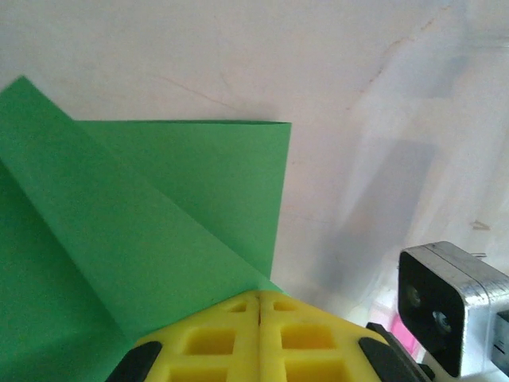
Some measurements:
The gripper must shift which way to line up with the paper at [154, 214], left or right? left
